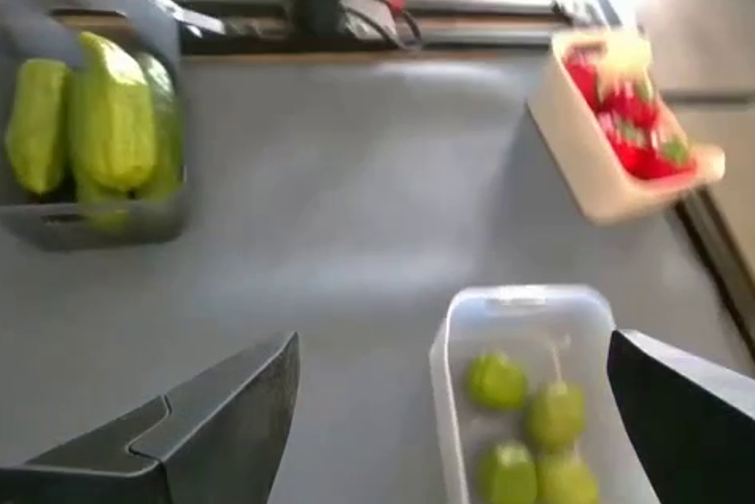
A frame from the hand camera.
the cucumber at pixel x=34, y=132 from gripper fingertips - 43.4cm
